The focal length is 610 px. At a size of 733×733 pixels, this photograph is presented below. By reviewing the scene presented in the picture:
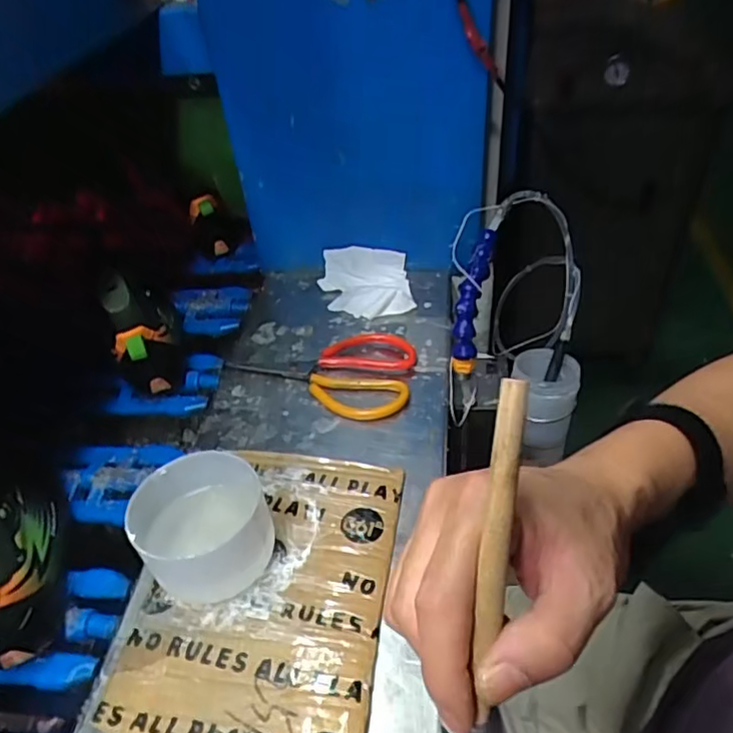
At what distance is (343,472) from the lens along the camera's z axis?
20.65 inches

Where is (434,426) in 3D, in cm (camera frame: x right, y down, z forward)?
(6.4, 5.7, 57.7)

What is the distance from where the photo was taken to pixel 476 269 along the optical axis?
24.43 inches

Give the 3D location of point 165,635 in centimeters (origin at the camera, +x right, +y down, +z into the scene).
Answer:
(-14.3, 19.1, 43.1)

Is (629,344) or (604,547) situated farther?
(629,344)

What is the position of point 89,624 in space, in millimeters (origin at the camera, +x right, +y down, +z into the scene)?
(-221, 206, 483)

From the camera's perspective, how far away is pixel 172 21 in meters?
0.624

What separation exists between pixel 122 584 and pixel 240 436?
163mm

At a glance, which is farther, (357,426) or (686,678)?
(357,426)

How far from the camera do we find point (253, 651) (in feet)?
1.357

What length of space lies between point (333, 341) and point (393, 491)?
232mm

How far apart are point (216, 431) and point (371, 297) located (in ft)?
0.820

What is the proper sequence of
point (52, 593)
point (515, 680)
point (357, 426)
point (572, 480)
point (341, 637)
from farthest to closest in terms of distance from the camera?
point (357, 426), point (52, 593), point (341, 637), point (572, 480), point (515, 680)

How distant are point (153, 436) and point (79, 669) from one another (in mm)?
360

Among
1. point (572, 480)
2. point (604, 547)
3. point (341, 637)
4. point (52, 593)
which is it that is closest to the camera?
point (604, 547)

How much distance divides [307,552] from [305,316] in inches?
13.13

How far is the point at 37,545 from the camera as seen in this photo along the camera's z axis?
0.492 m

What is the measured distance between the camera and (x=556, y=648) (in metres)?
0.209

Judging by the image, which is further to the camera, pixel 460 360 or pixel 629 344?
pixel 629 344

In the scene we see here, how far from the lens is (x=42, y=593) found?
1.498 ft

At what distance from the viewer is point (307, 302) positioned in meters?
0.757

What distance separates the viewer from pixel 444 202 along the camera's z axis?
87.7 centimetres

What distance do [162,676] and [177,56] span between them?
602 millimetres
